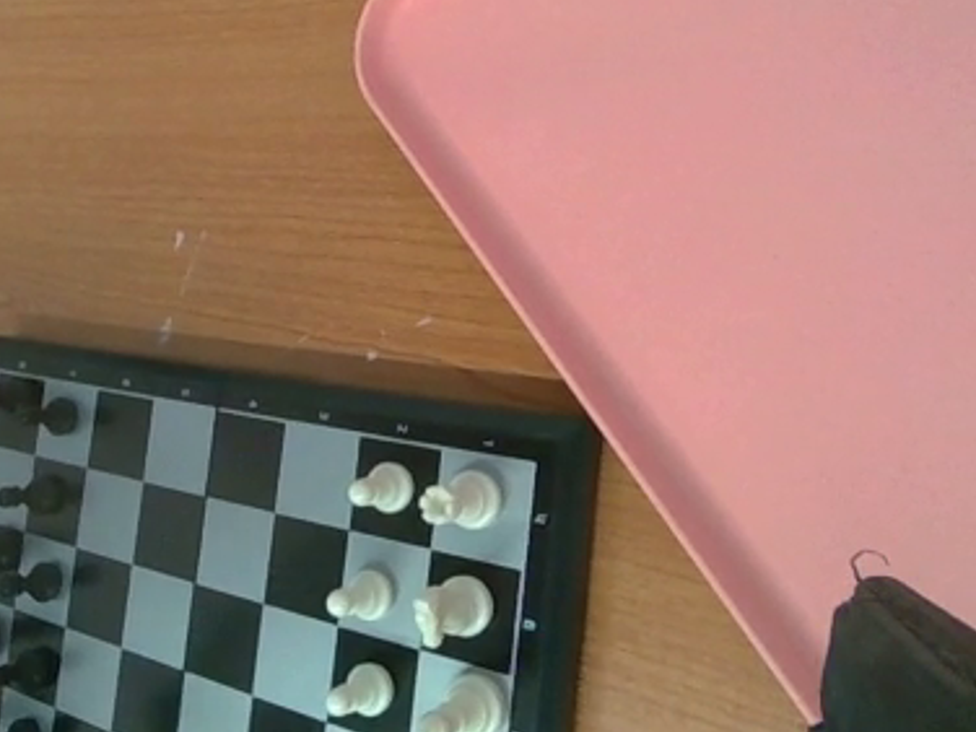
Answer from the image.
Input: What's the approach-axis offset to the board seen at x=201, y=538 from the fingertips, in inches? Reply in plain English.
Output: The approach-axis offset between the TCP and the board seen at x=201, y=538 is 8.6 inches.
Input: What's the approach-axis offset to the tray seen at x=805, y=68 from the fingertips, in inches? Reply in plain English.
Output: The approach-axis offset between the TCP and the tray seen at x=805, y=68 is 8.7 inches.
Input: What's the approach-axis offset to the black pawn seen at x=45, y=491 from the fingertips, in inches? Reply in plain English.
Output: The approach-axis offset between the TCP and the black pawn seen at x=45, y=491 is 10.2 inches.
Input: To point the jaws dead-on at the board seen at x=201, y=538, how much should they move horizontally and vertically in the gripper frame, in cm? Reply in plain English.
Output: To center the board seen at x=201, y=538 on the tool axis, the gripper moves 7.8 centimetres left and 18.0 centimetres down.
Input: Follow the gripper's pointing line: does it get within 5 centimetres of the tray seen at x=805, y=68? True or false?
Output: false
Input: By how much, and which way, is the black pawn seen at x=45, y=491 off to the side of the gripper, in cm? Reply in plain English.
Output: Taken left-right from the claw, the black pawn seen at x=45, y=491 is located 15.1 centimetres left.
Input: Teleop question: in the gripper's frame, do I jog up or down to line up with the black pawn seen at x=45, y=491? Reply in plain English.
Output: In gripper coordinates, the vertical direction toward the black pawn seen at x=45, y=491 is down.
